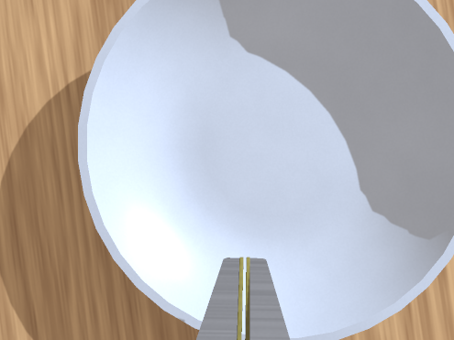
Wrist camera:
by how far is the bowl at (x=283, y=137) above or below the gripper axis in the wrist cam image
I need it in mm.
Up by 17 mm
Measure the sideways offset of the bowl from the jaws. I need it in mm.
Right by 14 mm
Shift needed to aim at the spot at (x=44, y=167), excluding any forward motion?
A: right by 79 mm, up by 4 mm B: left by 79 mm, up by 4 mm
B
